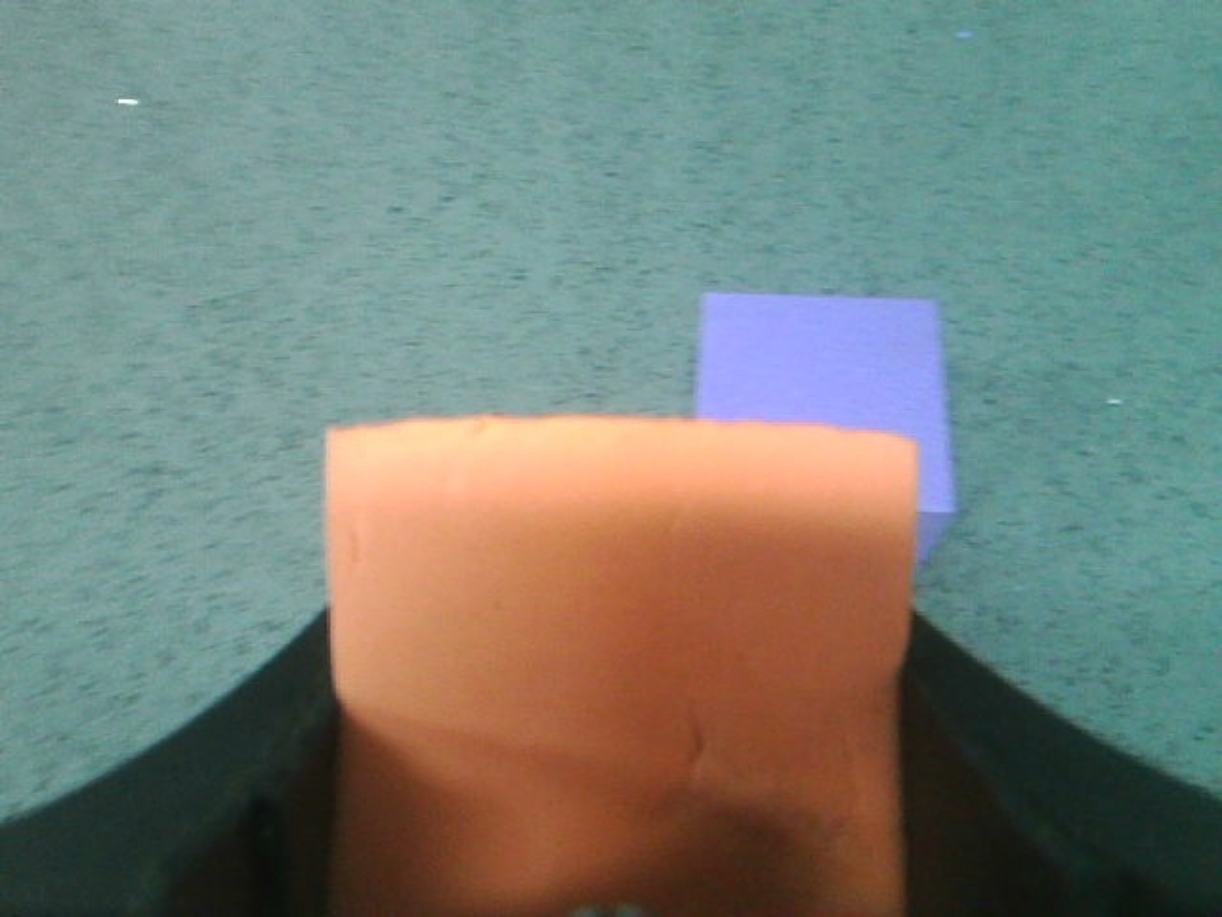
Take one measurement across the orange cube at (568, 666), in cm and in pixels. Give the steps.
Real size ≈ 5.4 cm
Edges: (333, 666), (902, 666)
Apparent size = 902 − 333 = 569 px
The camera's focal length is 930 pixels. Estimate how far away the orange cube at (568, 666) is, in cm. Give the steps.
Depth = focal length × real size ÷ apparent size = 930 × 5.4 ÷ 569 = 8.8 cm
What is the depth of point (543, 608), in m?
0.08
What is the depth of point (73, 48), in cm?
41.7
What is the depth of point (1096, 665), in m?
0.25
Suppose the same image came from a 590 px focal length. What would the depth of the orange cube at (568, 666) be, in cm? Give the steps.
Depth = focal length × real size ÷ apparent size = 590 × 5.4 ÷ 569 = 5.6 cm
